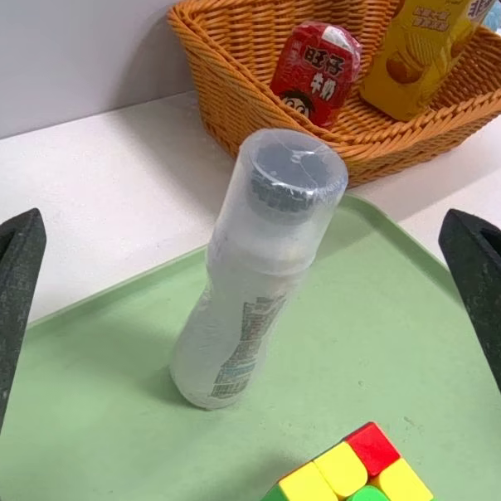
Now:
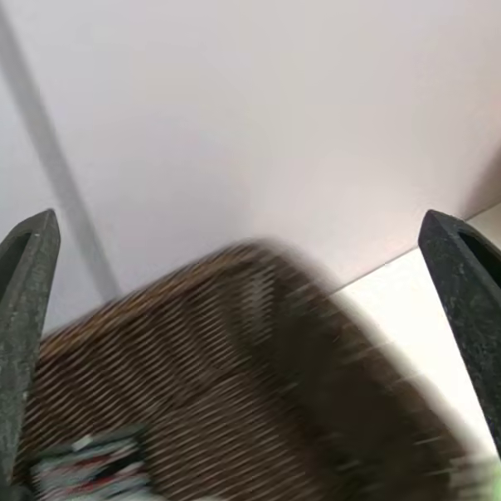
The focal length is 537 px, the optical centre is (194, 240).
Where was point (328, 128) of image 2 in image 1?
out of view
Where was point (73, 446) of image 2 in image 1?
out of view
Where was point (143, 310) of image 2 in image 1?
out of view
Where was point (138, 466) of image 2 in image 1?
out of view
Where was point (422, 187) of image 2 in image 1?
[56, 42]
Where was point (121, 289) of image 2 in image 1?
out of view
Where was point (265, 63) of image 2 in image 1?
out of view
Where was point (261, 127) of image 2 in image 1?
out of view
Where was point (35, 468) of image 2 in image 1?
out of view
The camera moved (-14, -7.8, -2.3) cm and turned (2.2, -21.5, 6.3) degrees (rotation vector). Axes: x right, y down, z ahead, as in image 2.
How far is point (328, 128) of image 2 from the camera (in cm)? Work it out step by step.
Same point in image 1: out of view, so can't triangulate
Depth ≈ 32.2 cm
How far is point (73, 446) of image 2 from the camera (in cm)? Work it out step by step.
Same point in image 1: out of view, so can't triangulate
Depth ≈ 34.4 cm
